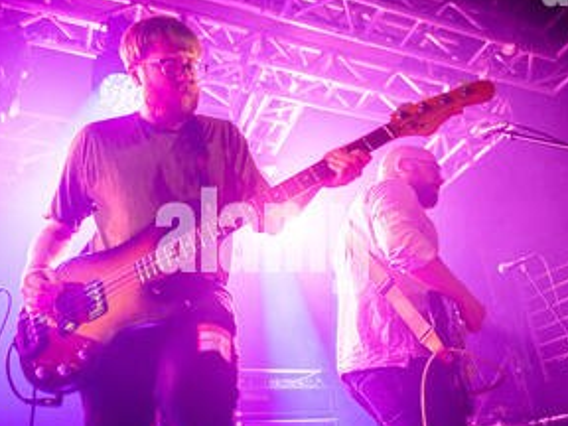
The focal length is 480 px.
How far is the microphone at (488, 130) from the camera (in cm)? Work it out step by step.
Edges: (469, 132), (513, 129)
Physical span across the line of sight ≈ 31.3 cm
Span in the image = √((513 − 469)² + (132 − 129)²) = 44 px
Depth = focal length × physical span ÷ span in the image = 480 × 31.3 ÷ 44 = 341.5 cm
